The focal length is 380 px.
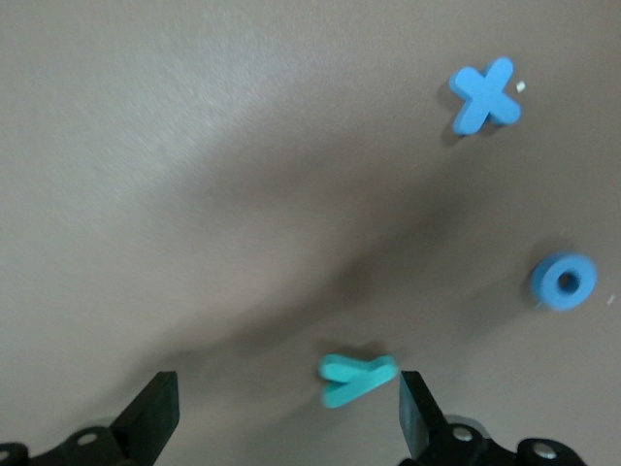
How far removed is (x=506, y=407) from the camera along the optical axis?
0.603 feet

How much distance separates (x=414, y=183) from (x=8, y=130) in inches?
6.18

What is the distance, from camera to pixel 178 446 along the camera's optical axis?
0.574 feet

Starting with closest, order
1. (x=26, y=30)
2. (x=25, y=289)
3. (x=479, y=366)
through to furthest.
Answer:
(x=26, y=30), (x=25, y=289), (x=479, y=366)

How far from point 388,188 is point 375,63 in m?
0.048

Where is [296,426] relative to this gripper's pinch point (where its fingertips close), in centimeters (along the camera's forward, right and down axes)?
(1.3, 0.2, 2.7)

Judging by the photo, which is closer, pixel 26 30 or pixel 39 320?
pixel 26 30

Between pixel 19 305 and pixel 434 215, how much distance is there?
0.579ft

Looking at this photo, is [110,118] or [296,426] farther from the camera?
[296,426]

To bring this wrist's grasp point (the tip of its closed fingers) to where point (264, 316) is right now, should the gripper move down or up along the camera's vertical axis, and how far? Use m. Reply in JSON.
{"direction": "up", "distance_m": 0.028}

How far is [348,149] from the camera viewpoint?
14.9 centimetres

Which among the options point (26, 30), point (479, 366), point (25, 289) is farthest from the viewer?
point (479, 366)

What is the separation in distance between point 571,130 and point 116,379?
0.222 meters

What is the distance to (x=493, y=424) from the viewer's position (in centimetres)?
18.5

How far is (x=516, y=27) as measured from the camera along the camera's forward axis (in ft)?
0.471

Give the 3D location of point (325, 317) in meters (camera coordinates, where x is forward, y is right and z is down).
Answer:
(0.165, 0.005, 0.035)

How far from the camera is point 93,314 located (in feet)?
0.516

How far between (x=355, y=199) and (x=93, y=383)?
0.460ft

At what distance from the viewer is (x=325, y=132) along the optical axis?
0.147 m

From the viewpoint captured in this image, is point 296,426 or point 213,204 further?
point 296,426

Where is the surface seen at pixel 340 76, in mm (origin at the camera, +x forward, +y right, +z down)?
(143, 10, -61)

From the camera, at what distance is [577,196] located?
0.529 feet

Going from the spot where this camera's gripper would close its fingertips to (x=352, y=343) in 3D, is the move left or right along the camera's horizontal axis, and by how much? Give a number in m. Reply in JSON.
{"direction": "right", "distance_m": 0.028}

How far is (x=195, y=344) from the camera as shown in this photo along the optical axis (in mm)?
164

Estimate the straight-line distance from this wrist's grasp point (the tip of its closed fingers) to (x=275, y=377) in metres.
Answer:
0.009

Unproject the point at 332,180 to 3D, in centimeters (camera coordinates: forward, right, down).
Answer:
(15.2, 0.8, -2.3)

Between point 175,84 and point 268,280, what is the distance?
3.31 inches
